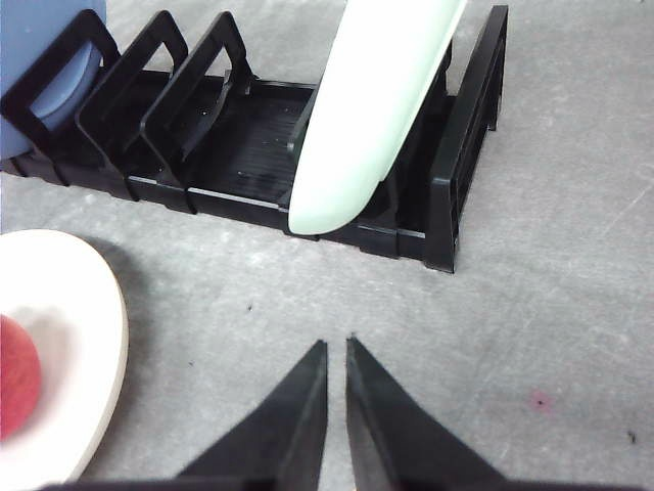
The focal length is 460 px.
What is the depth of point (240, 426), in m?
0.08
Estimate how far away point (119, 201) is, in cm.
34.4
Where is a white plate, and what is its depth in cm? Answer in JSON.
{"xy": [87, 339], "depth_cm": 27.8}
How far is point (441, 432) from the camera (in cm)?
8.0
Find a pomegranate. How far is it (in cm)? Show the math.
Position in the image: (15, 389)
Opposite edges: (20, 326), (20, 427)
Span in the image = 427 - 326 = 101 px
Real span: about 5.4 cm
Distance = focal length * real span / span in the image = 460 * 5.4 / 101 = 24.6 cm
